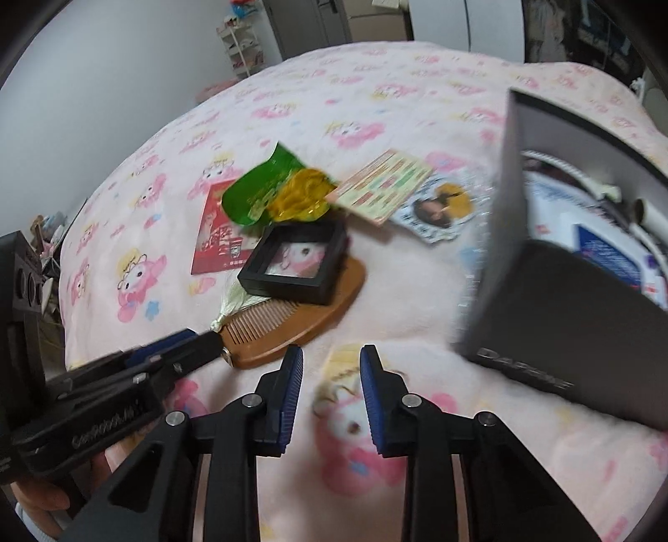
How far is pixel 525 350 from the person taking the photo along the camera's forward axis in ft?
0.336

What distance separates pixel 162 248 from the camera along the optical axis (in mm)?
251

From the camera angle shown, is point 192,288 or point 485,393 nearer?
point 485,393

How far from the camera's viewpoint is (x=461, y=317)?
15.4 centimetres

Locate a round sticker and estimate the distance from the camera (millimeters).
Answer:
(439, 207), 201 millimeters

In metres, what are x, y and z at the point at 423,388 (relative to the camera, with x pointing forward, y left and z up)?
(0.135, -0.054, -0.061)

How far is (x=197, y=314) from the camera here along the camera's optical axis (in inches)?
7.61

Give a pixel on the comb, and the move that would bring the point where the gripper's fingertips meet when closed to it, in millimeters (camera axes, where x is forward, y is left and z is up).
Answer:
(292,321), offset (44, 27, 12)

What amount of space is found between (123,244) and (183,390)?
0.834 ft

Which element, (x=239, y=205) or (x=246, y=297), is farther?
(x=239, y=205)

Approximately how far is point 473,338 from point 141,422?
170 millimetres

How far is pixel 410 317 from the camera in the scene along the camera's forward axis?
0.527ft

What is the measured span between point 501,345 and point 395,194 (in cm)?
15.1

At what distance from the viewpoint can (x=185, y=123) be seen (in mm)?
580

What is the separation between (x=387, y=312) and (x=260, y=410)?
0.366 ft

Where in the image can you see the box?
(564, 309)

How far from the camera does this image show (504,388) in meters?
0.125

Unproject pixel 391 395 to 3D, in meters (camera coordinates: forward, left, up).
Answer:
(0.082, -0.021, -0.039)

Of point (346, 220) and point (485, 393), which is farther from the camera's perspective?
point (346, 220)

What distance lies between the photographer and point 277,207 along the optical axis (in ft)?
0.734
